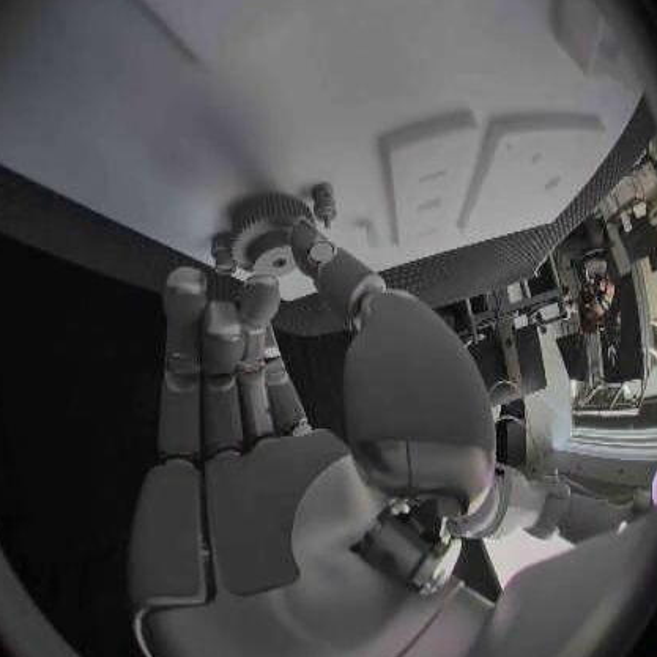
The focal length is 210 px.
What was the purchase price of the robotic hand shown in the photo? The purchase price of the robotic hand cannot be determined from the photo.
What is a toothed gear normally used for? A toothed gear is normally used to transmit rotation and torque between parts of a machine.
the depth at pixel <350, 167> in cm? 10.6 cm.
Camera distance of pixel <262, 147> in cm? 8.3 cm.
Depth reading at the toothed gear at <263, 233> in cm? 12.0 cm.
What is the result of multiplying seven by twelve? Eighty-four
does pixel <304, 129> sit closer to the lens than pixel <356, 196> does Yes.
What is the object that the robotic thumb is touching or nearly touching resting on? A pale, flat surface
